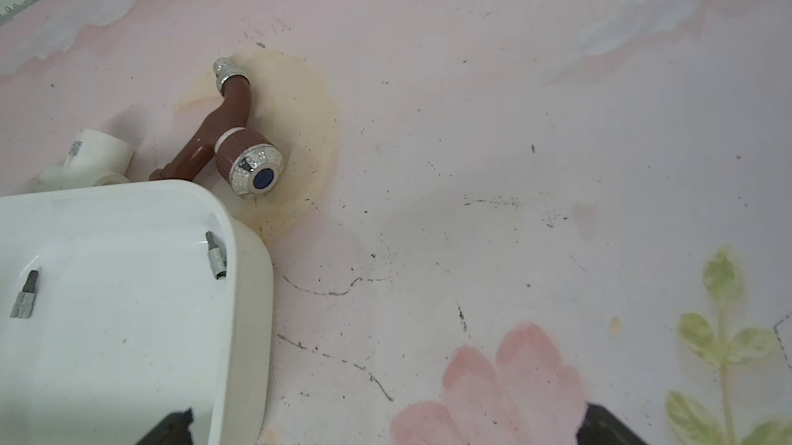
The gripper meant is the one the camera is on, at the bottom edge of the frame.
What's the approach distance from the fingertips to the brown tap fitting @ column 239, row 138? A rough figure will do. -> Around 19 centimetres forward.
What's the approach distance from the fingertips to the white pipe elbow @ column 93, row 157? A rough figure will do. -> Around 21 centimetres forward.
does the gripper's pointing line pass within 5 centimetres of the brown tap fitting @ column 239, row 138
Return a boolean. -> false
